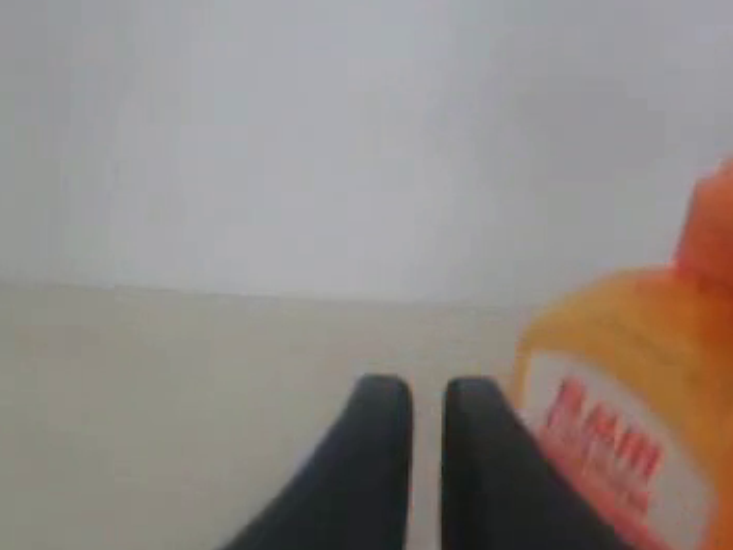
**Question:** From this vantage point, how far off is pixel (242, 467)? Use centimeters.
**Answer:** 53.3 cm

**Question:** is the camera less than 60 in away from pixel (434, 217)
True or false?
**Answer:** true

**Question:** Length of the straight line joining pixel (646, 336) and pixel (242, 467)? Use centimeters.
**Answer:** 33.7 cm

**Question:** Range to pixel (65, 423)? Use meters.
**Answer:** 0.556 m

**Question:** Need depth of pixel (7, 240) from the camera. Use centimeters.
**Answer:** 68.7 cm

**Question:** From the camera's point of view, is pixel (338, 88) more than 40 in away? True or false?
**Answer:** false

